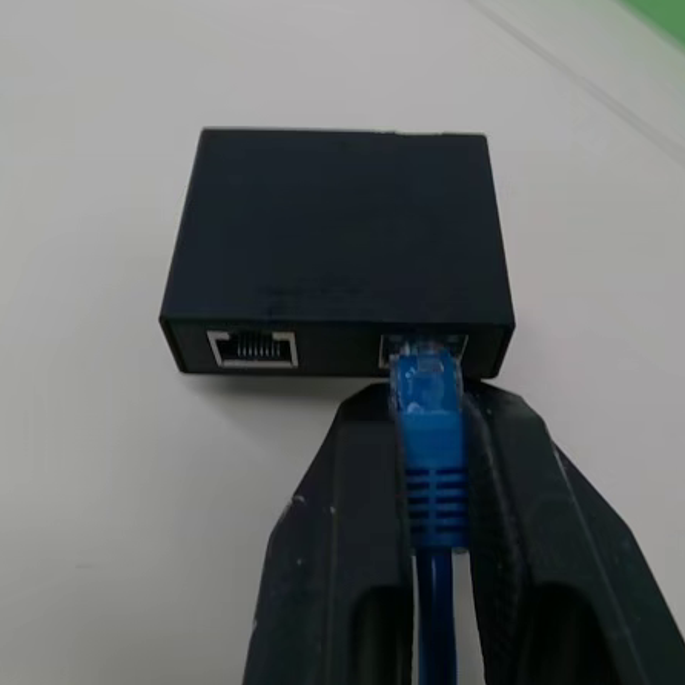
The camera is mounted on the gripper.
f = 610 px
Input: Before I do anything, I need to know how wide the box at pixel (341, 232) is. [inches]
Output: 2.1 in
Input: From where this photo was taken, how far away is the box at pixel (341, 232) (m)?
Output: 0.096 m
